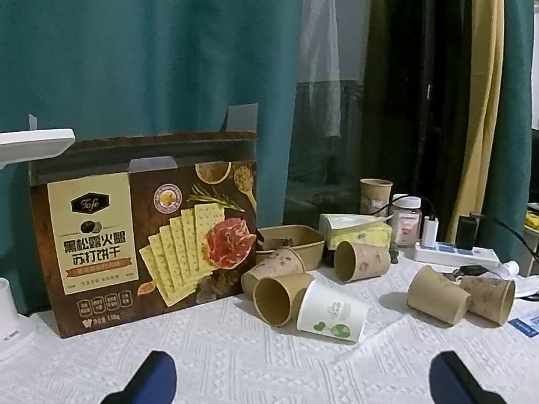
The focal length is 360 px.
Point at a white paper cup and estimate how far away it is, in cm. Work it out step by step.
Position in the image: (329, 313)
Opposite edges: (301, 304), (365, 320)
Size in pixels = sqrt((365 - 301)^2 + (320 - 304)^2) = 66 px
True size: about 8.3 cm
Depth = focal length * true size / size in pixels = 360 * 8.3 / 66 = 45.3 cm
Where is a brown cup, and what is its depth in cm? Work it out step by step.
Position in the image: (433, 295)
Opposite edges: (430, 314), (447, 278)
Size in pixels = sqrt((447 - 430)^2 + (314 - 278)^2) = 40 px
True size: about 5.9 cm
Depth = focal length * true size / size in pixels = 360 * 5.9 / 40 = 53.1 cm
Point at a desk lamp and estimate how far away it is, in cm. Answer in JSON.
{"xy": [2, 331], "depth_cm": 36.1}
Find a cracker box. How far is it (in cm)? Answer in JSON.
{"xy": [145, 226], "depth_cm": 44.6}
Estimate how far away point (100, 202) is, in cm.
39.7
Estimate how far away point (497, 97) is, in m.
0.986
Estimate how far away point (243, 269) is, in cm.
57.1
